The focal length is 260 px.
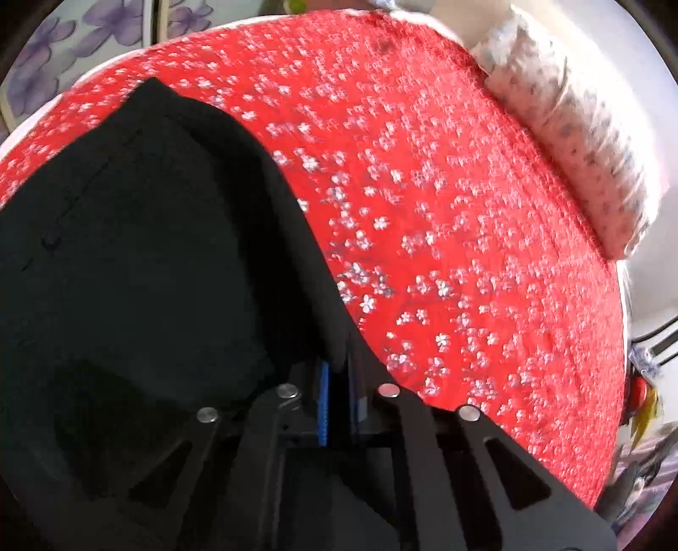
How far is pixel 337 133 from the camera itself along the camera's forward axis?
0.628 ft

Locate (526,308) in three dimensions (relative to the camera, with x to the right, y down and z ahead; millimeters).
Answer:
(198, 33, 223)

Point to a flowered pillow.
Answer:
(580,140)

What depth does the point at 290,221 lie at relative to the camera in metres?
0.128

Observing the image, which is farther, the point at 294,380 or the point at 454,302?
the point at 454,302

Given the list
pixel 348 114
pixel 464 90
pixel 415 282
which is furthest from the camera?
pixel 464 90

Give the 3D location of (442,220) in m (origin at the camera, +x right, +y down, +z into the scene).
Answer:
(0.088, -0.049, 0.207)

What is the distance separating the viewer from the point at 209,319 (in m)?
0.113

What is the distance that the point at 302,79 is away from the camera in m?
0.201

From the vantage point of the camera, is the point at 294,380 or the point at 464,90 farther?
the point at 464,90

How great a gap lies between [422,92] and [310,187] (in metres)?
0.271

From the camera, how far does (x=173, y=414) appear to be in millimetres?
91

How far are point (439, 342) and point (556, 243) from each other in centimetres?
33.6

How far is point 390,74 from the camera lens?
0.889 ft

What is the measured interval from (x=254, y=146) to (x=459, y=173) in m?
0.214

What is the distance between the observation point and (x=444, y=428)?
7.0cm

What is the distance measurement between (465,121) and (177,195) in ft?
1.292

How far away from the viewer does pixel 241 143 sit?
0.137m
